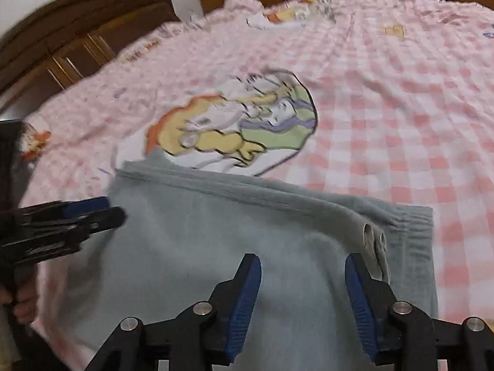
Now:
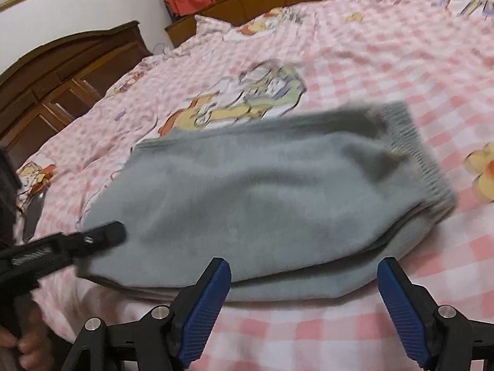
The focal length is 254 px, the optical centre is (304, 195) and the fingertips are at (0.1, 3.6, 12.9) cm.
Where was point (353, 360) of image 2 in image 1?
out of view
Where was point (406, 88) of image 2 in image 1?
[437, 166]
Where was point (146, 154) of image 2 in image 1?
[126, 186]
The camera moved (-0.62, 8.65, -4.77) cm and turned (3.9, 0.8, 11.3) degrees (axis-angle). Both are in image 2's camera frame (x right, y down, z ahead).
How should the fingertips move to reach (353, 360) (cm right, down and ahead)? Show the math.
Same point in image 1: out of view, so can't triangulate
Depth ~ 10.9 cm
Right of the camera ~ 2.6 cm
Down from the camera ~ 8.5 cm
From the fingertips = (right, down, depth) - fingertips = (2.6, 8.5, 10.9) - (0.1, 3.6, 12.9) = (2.5, 4.9, -2.0) cm
Between the fingers? no
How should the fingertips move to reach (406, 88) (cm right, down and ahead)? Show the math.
Same point in image 1: (437, 166)
Lens distortion: too large to triangulate
Depth ~ 24.9 cm
Right of the camera ~ 11.4 cm
Down from the camera ~ -11.9 cm
From the fingertips = (right, down, depth) - fingertips = (11.4, -11.9, 24.9) - (0.1, 3.6, 12.9) = (11.3, -15.5, 12.0) cm
Between the fingers? no
